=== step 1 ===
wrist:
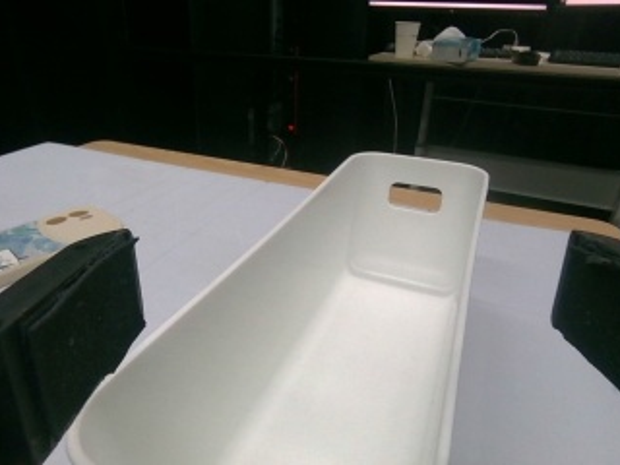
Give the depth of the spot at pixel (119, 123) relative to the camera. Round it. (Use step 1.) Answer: about 163 cm
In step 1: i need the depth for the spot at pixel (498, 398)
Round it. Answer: about 24 cm
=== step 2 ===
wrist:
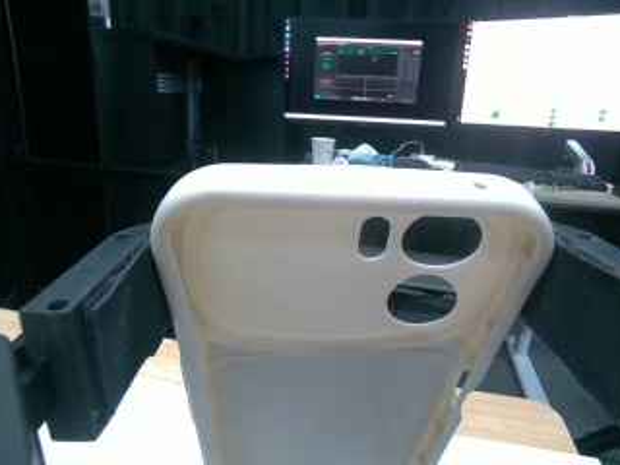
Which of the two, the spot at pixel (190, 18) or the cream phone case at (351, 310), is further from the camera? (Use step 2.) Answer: the spot at pixel (190, 18)
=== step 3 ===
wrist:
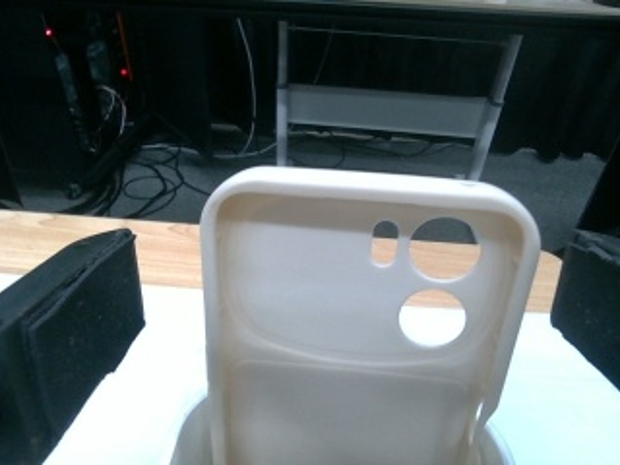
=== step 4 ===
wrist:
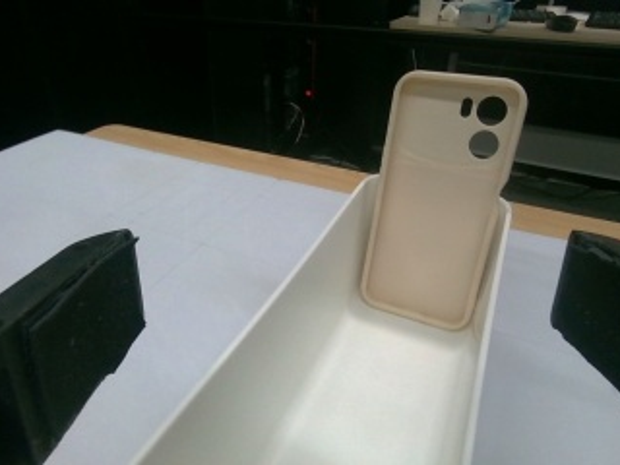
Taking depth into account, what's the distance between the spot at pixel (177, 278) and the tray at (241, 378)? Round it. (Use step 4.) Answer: about 20 cm
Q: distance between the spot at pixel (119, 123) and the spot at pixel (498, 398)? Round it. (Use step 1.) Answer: about 171 cm
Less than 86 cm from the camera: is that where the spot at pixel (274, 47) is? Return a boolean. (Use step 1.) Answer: false
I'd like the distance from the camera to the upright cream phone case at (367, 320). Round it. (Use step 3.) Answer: about 12 cm
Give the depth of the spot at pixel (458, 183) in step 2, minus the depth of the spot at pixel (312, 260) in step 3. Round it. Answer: -3 cm
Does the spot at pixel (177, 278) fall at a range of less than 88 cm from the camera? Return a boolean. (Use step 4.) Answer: true
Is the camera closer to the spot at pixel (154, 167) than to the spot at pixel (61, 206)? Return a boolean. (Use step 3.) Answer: false
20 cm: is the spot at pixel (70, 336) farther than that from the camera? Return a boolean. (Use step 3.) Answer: false
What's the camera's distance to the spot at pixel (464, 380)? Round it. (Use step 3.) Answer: about 12 cm
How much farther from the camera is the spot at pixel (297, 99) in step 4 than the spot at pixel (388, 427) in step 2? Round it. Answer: 201 cm
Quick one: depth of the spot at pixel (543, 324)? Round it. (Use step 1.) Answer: about 30 cm
